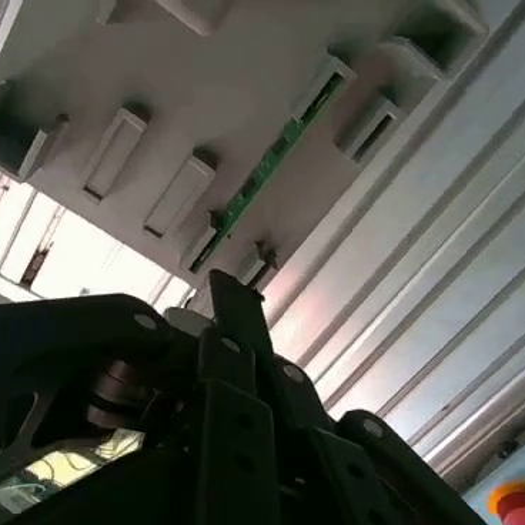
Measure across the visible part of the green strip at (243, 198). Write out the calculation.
Physical size ≈ 13.3 cm
Endpoints: (191, 270), (335, 74)
Apparent size = √((335 - 191)² + (270 - 74)²) = 243 px
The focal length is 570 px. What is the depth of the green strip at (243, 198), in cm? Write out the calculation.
Distance = focal length × physical size / apparent size = 570 × 13.3 / 243 = 31.2 cm
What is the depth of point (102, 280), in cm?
38.9
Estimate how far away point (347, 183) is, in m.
0.338
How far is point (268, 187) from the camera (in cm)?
34.1
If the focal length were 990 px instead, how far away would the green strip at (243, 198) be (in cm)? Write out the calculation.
Distance = focal length × physical size / apparent size = 990 × 13.3 / 243 = 54.2 cm
